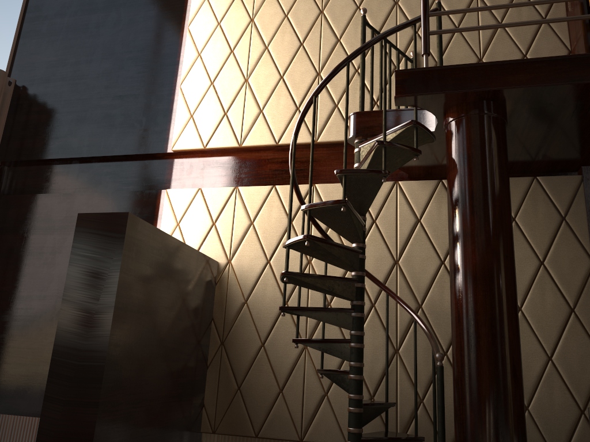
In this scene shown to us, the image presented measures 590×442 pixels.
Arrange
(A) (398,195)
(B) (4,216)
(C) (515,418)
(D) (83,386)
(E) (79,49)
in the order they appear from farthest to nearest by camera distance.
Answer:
(E) (79,49)
(B) (4,216)
(A) (398,195)
(D) (83,386)
(C) (515,418)

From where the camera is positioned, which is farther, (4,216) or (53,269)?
(4,216)

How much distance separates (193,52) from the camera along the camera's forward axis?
4.40 m

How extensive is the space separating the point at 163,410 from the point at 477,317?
1.84 metres

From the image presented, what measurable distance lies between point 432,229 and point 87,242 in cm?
217

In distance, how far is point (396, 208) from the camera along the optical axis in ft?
11.7

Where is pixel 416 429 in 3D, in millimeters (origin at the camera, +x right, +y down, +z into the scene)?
(687, 1184, 2896)

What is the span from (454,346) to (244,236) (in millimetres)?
1840

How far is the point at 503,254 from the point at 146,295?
186cm

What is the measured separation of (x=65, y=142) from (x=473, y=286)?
3.68 meters

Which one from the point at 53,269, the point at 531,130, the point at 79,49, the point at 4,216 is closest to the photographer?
the point at 531,130

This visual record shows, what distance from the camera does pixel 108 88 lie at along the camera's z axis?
4.55 m

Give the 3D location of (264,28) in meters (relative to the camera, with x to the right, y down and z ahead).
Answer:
(-0.25, -1.62, 4.29)

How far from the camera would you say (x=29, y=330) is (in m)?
4.03

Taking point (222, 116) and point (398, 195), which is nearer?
point (398, 195)

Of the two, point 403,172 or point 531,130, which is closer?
point 531,130

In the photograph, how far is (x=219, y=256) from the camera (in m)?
3.78

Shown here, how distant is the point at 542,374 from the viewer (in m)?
3.07

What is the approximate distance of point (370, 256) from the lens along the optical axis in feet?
11.5

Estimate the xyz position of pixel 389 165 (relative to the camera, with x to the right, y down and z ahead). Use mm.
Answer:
(529, -312, 2871)

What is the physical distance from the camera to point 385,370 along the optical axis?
328 cm

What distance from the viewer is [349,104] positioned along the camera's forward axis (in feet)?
12.8

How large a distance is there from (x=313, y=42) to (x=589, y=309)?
278 cm
